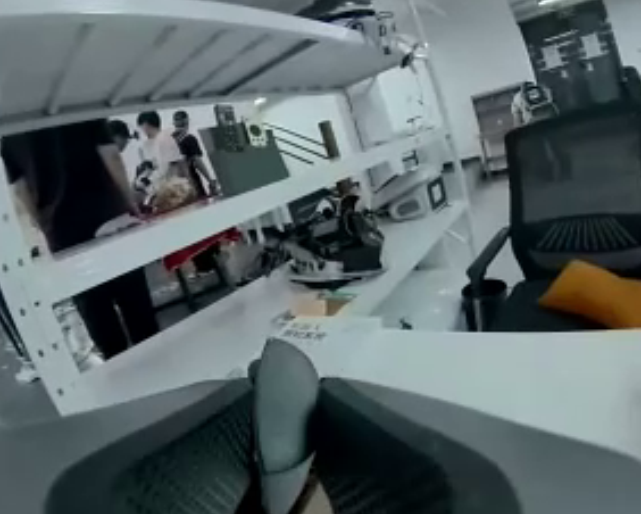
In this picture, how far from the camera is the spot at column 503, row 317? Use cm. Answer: It's 104.9 cm away.
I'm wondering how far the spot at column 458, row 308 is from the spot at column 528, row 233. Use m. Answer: That's roughly 0.641 m.
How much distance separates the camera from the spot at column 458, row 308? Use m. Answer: 1.644 m from the camera.
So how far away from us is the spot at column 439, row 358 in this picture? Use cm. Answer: The depth is 45.8 cm.
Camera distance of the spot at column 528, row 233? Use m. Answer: 1.093 m, roughly.
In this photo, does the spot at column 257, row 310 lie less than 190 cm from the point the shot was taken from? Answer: yes
